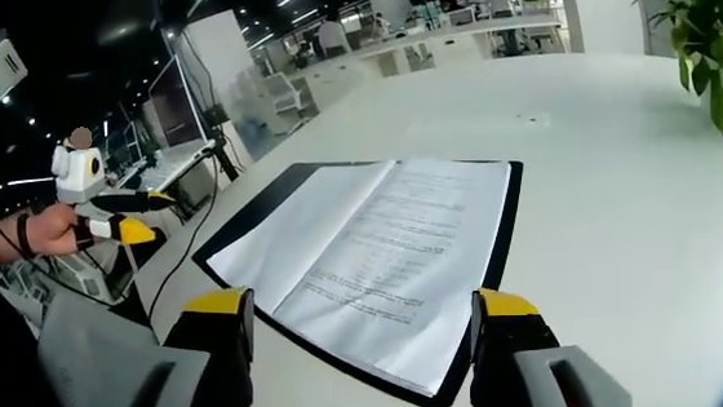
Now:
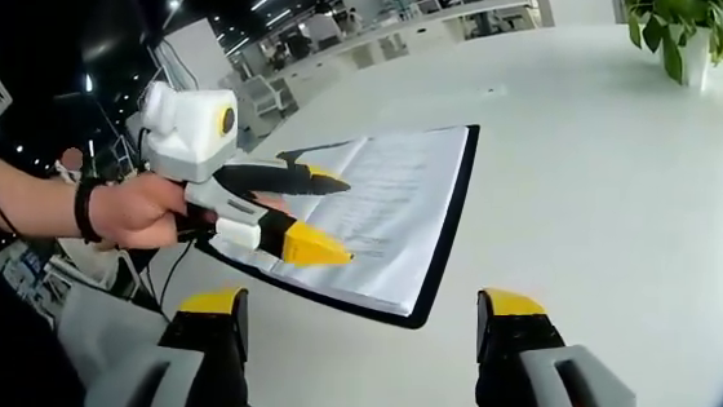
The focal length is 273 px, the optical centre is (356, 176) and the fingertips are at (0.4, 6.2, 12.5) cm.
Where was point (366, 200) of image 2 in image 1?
[391, 244]
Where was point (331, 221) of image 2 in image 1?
[348, 264]
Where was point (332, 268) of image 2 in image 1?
[348, 327]
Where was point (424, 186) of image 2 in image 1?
[461, 235]
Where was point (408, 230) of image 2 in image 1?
[441, 292]
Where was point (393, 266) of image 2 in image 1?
[420, 339]
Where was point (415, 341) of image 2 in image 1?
out of view
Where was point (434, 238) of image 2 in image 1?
[471, 305]
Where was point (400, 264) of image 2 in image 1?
[430, 336]
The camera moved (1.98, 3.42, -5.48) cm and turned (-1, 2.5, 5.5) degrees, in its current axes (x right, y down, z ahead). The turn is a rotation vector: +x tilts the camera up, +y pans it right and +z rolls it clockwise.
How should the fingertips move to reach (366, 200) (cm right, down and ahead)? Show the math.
Same point in image 1: (391, 244)
Lens distortion: small
Without the rotation = (391, 244) rotated by (1, -2.5, -5.5) degrees = (385, 236)
Parallax in y = 236 - 200 = 36 px
Pixels from centre = 236 - 176 = 60 px
Depth = (focal length * move down - pixels from centre * move ahead) / parallax = (273 * 3.42 - 60 * (-5.48)) / 36 = (933.66 - (-328.8)) / 36 = 1262.46 / 36 = 35.1 cm
Right of the camera = (x - centre x) * depth / focal length = (366 - 356) * 35.1 / 273 = 1.3 cm
Down from the camera = (y - centre y) * depth / focal length = (200 - 176) * 35.1 / 273 = 3.1 cm
Offset = (right, down, depth) - fingertips = (1.3, 3.1, 35.1) - (0.4, 6.2, 12.5) = (0.9, -3.1, 22.6) cm
Between the fingers? no
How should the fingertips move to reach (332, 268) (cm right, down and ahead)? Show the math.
Same point in image 1: (348, 327)
Lens distortion: too large to triangulate
Depth by eye ~ 27.1 cm
Right of the camera ~ -2.5 cm
Down from the camera ~ 9.5 cm
Offset = (right, down, depth) - fingertips = (-2.5, 9.5, 27.1) - (0.4, 6.2, 12.5) = (-2.9, 3.3, 14.6) cm
Between the fingers? no
